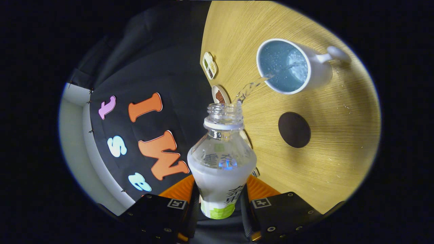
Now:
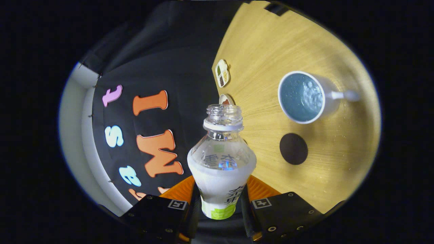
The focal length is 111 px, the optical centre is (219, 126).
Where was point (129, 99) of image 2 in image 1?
[124, 107]
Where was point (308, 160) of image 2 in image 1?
[312, 141]
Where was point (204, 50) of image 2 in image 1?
[189, 47]
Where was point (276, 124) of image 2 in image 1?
[270, 105]
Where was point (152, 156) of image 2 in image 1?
[156, 159]
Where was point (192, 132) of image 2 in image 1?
[190, 129]
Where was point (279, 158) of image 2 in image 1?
[280, 142]
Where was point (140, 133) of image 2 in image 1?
[141, 139]
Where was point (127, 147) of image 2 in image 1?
[131, 155]
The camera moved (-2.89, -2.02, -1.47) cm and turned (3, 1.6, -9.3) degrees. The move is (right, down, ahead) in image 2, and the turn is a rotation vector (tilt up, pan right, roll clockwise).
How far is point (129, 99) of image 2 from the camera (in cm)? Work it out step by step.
In image 1: (124, 107)
Lens distortion: too large to triangulate
Depth ≈ 66.0 cm
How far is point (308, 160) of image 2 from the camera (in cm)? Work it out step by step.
In image 1: (312, 141)
Lens distortion: too large to triangulate
Depth ≈ 21.3 cm
